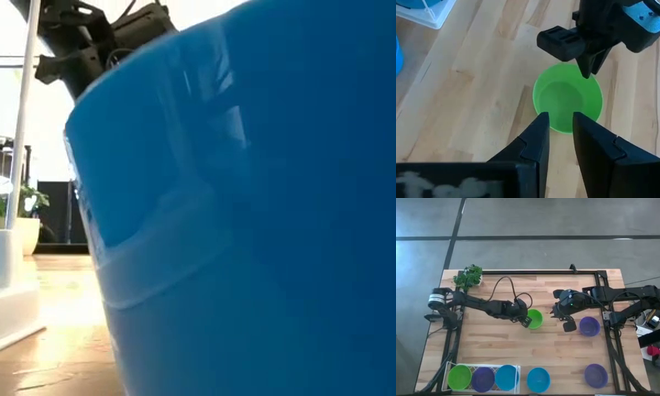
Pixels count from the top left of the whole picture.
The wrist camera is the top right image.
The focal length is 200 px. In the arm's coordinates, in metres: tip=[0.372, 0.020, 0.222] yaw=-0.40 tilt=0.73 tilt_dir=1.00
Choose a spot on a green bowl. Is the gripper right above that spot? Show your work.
Green bowl: pixel (567, 103)
Where the gripper would land: (532, 148)
Offset right in the picture ≈ 0.061 m
Offset up in the picture ≈ 0.081 m
Picture right, in the arm's axes = (cos(yaw), sin(yaw)) = (cos(-0.40), sin(-0.40)) = (0.921, -0.389)
Picture up, in the arm's axes = (-sin(yaw), cos(yaw)) = (0.389, 0.921)
Move = offset right × picture right + offset up × picture up = 0.061 × (0.921, -0.389) + 0.081 × (0.389, 0.921) = (0.088, 0.051) m
Target = tip + move = (0.372, 0.020) + (0.088, 0.051) = (0.460, 0.071) m
Length of the move = √(0.088² + 0.051²) = 0.102 m
Lined up (within 0.02 m)? 0.102 ≥ 0.02, so no
